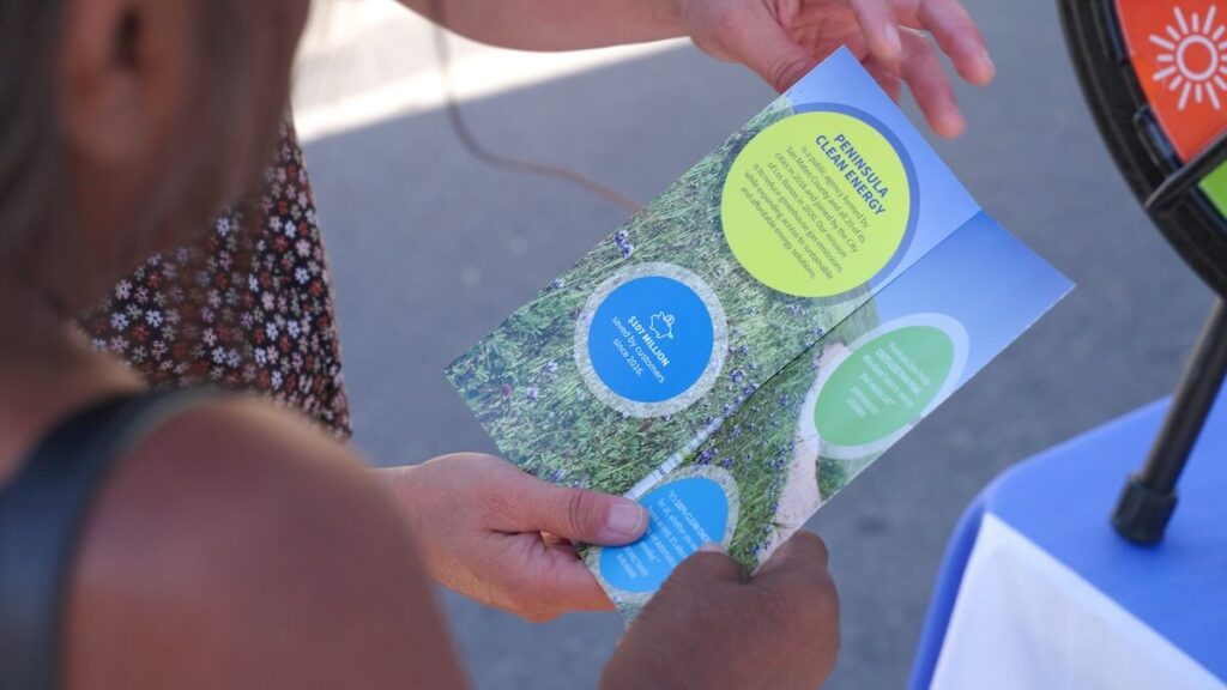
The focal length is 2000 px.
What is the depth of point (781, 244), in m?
0.809
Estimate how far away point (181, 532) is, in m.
0.580
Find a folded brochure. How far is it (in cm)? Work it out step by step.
Location: (756, 330)
Edge pixels: (541, 477), (962, 192)
Span in the image = √((962 - 541)² + (477 - 192)²) = 508 px
Actual span ≈ 20.5 cm
Distance from the camera = focal length × actual span / span in the image = 2000 × 20.5 / 508 = 80.7 cm
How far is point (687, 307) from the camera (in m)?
0.808
